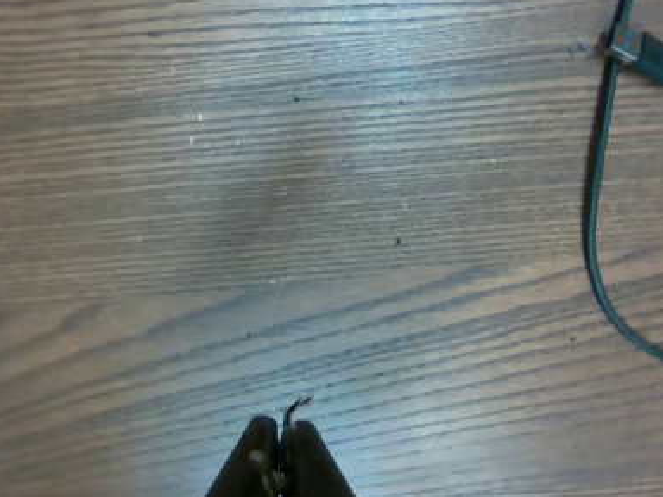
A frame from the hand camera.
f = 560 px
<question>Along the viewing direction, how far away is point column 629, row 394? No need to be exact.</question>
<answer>28 centimeters</answer>
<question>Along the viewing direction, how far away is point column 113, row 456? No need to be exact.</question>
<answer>27 centimeters</answer>
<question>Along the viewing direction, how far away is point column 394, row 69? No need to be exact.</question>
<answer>24 centimeters</answer>
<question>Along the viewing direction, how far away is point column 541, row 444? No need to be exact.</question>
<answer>28 centimeters</answer>
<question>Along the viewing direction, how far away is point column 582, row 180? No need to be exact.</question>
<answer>25 centimeters</answer>
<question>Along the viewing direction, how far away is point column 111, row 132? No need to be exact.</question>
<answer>24 centimeters</answer>
